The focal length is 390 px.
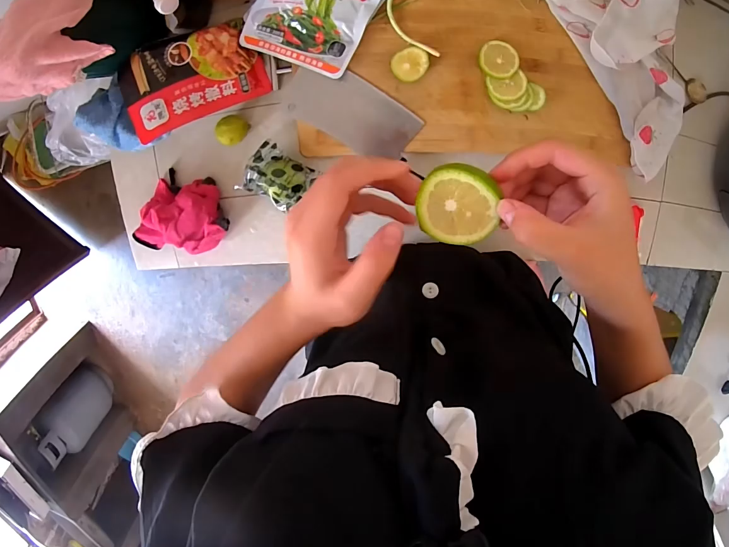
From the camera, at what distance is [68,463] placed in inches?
67.55

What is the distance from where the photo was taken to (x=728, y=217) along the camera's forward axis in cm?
44.1

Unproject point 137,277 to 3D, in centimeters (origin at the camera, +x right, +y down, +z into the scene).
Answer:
(-108.3, -0.5, 161.8)

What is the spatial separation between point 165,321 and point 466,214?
1.935 metres

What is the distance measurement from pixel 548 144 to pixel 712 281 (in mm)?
706

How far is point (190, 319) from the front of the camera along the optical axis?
1766 mm

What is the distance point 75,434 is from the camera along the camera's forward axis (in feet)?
5.547

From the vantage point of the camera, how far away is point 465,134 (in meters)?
0.475

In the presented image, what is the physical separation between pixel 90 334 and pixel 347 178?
7.599 ft

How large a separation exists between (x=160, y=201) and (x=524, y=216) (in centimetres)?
54.1

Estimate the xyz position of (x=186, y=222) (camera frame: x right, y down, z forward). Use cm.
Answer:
(-25.9, -7.8, 52.0)

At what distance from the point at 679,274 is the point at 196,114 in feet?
3.293

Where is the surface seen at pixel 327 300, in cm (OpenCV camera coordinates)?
(-2.2, 1.6, 22.9)

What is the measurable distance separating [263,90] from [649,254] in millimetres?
655

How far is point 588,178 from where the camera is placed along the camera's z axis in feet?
0.612

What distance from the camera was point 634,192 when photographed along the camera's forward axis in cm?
48.7

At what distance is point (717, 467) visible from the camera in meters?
0.637

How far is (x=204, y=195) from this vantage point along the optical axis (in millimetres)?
525
